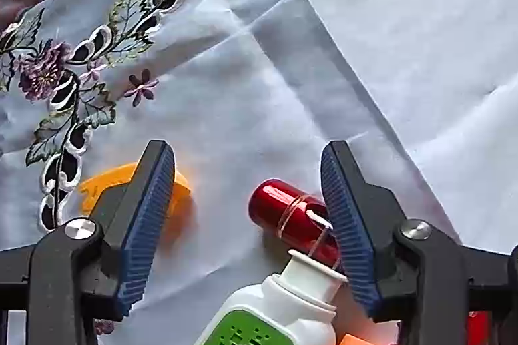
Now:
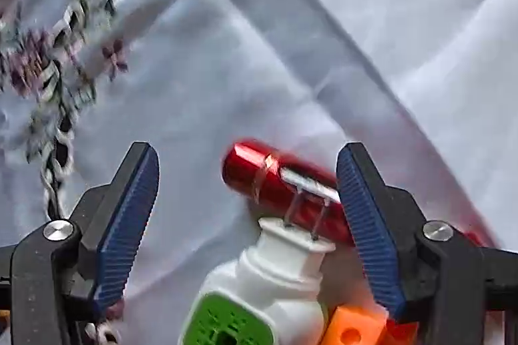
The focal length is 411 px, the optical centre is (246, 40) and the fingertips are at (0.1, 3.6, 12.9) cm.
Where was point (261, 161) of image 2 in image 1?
[289, 200]
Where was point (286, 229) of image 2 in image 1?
[311, 259]
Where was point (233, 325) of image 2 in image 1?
[256, 340]
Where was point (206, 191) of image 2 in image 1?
[224, 221]
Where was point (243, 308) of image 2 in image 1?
[268, 324]
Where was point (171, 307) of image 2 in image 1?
[171, 325]
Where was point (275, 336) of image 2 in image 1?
out of view
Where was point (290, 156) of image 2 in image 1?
[314, 199]
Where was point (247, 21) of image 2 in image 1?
[281, 77]
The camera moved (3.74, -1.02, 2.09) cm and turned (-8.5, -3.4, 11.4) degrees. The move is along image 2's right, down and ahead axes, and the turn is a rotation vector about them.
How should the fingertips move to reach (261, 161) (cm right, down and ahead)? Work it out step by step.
Same point in image 1: (289, 200)
Lens distortion: small
Without the rotation = (289, 200) rotated by (8.5, 3.4, -11.4) degrees = (335, 121)
Shift in x = 335 − 261 = 74 px
Pixels from centre = 335 − 246 = 89 px
Depth = (focal length × move right − pixels from centre × move ahead) ÷ shift = (411 × 3.74 − 89 × 2.09) ÷ 74 = (1537.14 − 186.01) ÷ 74 = 1351.13 ÷ 74 = 18.3 cm
Right of the camera = (x − centre x) × depth ÷ focal length = (261 − 246) × 18.3 ÷ 411 = 0.7 cm
Down from the camera = (y − centre y) × depth ÷ focal length = (161 − 40) × 18.3 ÷ 411 = 5.4 cm
From the fingertips = (right, down, depth) − fingertips = (0.7, 5.4, 18.3) − (0.1, 3.6, 12.9) = (0.6, 1.8, 5.4) cm
Is that point where the fingertips would close? no
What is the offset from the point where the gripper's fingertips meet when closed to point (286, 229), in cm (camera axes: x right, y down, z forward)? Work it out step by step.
Same point in image 1: (311, 259)
Lens distortion: too large to triangulate
Depth by eye ≈ 14.2 cm
Right of the camera ≈ 1.5 cm
Down from the camera ≈ 7.0 cm
From the fingertips = (right, down, depth) − fingertips = (1.5, 7.0, 14.2) − (0.1, 3.6, 12.9) = (1.4, 3.4, 1.3) cm
Is that point where the fingertips would close? no
